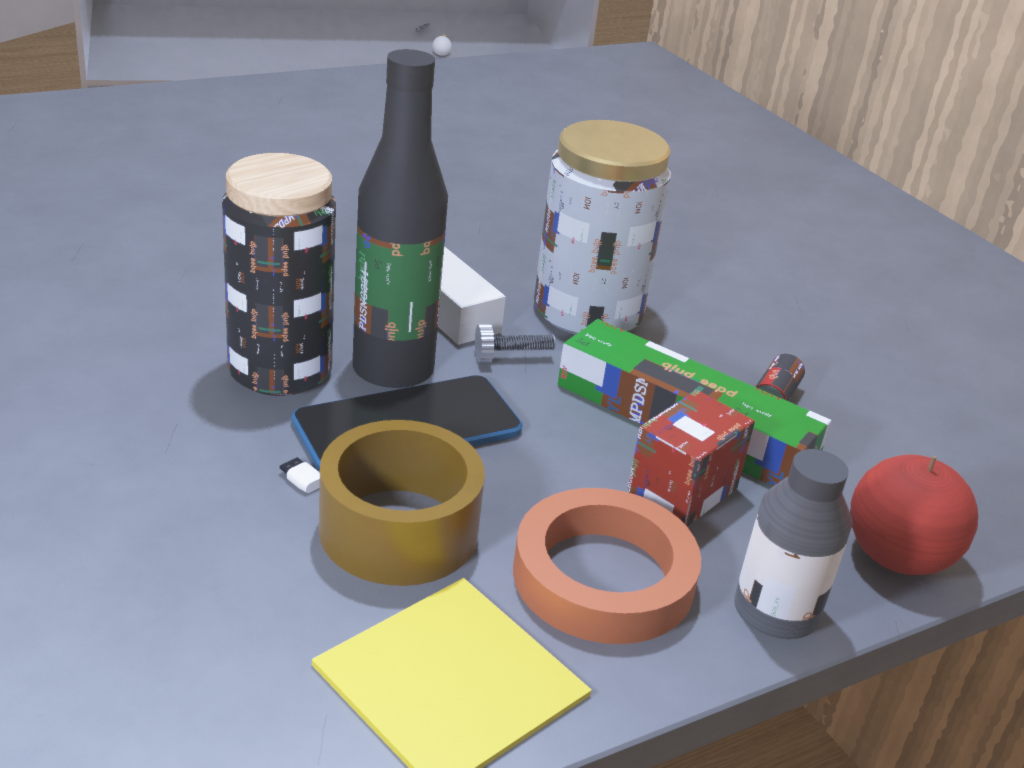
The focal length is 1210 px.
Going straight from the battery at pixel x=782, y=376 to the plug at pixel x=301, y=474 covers 36 cm.
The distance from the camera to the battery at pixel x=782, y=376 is 88 cm.
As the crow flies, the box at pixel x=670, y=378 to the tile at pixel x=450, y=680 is 30 cm.
